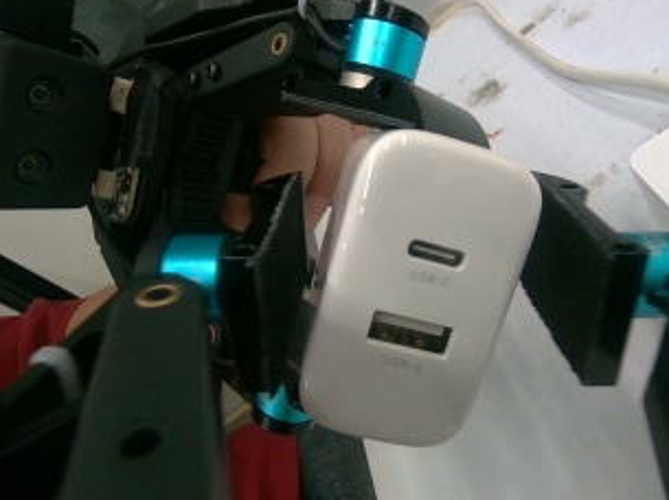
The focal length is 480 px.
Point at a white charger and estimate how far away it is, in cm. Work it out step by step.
Pixel: (435, 216)
Opposite edges: (319, 265), (504, 314)
Apparent size = √((504 - 319)² + (314 - 265)²) = 191 px
Real size ≈ 3.6 cm
Depth = focal length × real size / apparent size = 480 × 3.6 / 191 = 9.0 cm
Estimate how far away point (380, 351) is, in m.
0.092
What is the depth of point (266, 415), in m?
0.111
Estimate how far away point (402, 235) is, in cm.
8.6
